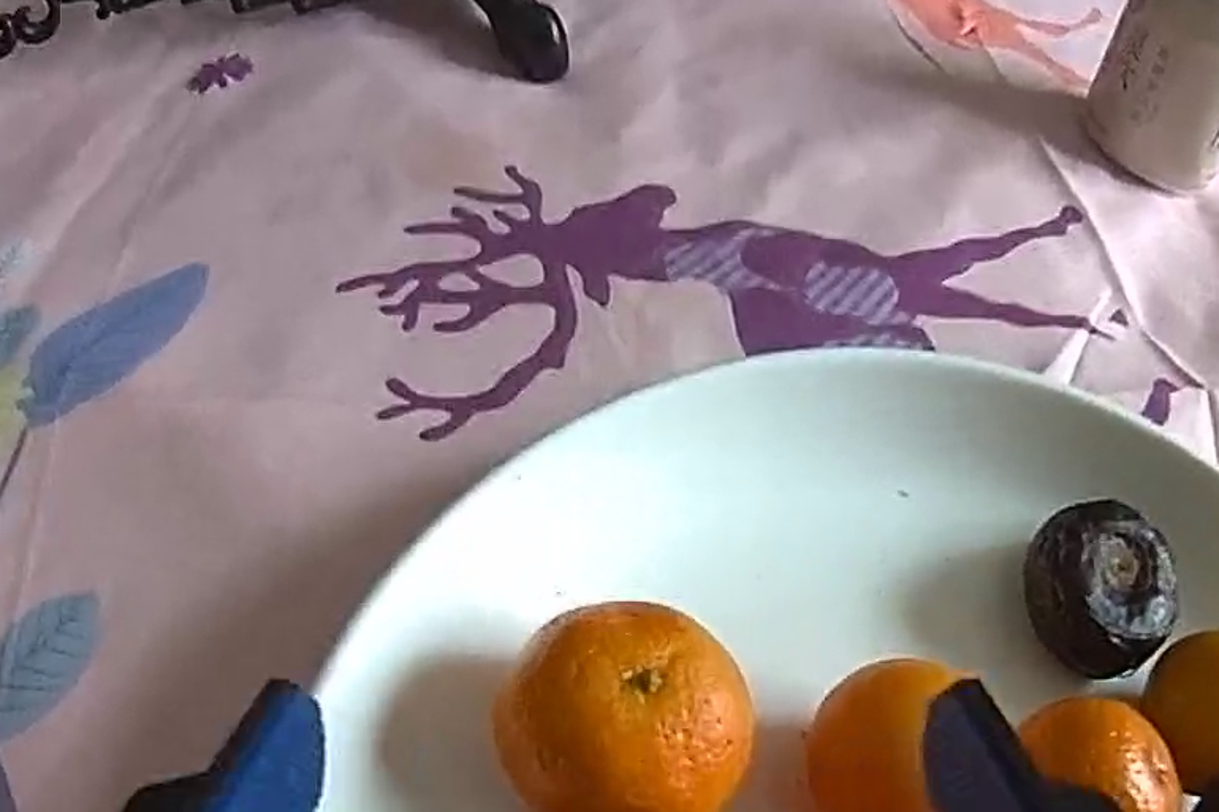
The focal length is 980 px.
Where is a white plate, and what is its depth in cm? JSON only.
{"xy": [835, 510], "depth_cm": 22.4}
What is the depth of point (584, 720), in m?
0.156
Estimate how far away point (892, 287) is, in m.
0.284
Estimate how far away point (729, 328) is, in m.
0.266
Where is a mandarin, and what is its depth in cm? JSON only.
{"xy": [622, 711], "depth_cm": 15.6}
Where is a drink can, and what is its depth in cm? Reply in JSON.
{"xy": [1203, 24], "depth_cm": 29.0}
